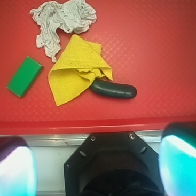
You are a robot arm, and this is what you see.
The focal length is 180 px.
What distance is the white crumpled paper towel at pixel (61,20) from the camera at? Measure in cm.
26.8 cm.

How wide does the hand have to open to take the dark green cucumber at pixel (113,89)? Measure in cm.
2.3 cm.

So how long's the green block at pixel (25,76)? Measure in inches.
2.4 in.

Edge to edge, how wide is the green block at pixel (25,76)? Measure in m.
0.031 m.

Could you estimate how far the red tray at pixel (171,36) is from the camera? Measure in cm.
29.5 cm.

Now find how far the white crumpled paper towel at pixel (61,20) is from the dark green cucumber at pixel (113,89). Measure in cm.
13.3 cm.

